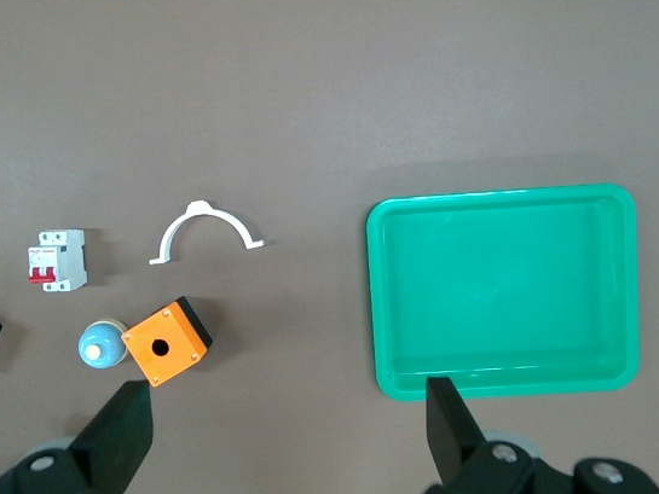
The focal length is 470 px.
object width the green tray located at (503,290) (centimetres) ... 32.6
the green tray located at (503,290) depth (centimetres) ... 61.1
